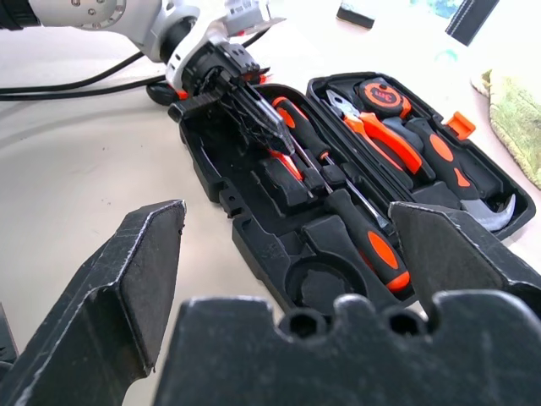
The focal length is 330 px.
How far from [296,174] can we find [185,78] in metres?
0.122

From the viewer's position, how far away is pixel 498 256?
2.44 inches

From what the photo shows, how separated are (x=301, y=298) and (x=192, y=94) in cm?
18.8

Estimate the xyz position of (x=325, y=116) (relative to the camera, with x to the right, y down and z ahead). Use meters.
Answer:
(0.059, -0.089, 0.341)

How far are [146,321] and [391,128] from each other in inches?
13.51

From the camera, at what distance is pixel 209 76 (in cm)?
26.7

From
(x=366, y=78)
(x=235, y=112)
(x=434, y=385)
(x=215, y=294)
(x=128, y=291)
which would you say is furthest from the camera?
(x=366, y=78)

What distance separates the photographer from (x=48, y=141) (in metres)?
0.281

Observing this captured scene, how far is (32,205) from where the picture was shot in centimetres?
24.1

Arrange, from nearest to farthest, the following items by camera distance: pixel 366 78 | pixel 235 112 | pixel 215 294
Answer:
pixel 215 294 < pixel 235 112 < pixel 366 78

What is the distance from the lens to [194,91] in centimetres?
27.8

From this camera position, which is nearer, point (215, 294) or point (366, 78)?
point (215, 294)

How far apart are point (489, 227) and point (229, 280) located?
236mm

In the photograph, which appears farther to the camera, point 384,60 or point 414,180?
point 384,60

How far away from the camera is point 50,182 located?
256 millimetres

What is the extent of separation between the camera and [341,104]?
368 millimetres

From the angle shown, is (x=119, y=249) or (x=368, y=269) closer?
(x=119, y=249)

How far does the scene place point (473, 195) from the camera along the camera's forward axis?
0.316 metres

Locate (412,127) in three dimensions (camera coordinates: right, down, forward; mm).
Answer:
(159, -82, 361)

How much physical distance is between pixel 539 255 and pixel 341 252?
21.5 cm

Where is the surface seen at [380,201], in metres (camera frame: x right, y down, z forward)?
(0.097, -0.001, 0.283)

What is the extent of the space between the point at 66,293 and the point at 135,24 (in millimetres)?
271

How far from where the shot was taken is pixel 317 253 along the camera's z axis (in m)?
0.241
